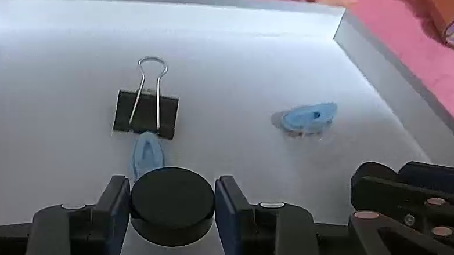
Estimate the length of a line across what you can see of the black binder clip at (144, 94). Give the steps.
True span: about 3.2 cm
Edges: (119, 91), (178, 100)
Span in pixels = sqrt((178 - 119)^2 + (100 - 91)^2) = 60 px
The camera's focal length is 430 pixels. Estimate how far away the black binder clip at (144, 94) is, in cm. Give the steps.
Distance from the camera = focal length * true span / span in pixels = 430 * 3.2 / 60 = 22.9 cm
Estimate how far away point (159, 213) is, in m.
0.129
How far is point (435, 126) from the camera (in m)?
0.253
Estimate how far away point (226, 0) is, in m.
0.330
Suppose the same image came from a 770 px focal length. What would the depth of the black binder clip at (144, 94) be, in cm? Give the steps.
Distance from the camera = focal length * true span / span in pixels = 770 * 3.2 / 60 = 41.1 cm
